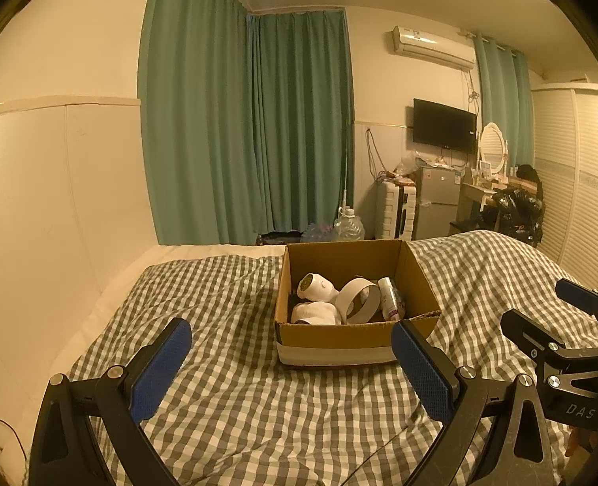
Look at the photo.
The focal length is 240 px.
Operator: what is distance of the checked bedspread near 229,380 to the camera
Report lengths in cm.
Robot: 27.0cm
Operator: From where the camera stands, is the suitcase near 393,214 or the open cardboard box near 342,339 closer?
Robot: The open cardboard box
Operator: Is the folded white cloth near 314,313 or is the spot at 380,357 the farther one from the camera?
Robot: The folded white cloth near 314,313
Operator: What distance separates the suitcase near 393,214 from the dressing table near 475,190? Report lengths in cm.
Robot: 87.8cm
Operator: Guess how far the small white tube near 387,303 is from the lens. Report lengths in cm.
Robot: 35.2cm
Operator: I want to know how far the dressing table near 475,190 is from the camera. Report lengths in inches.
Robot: 68.3in
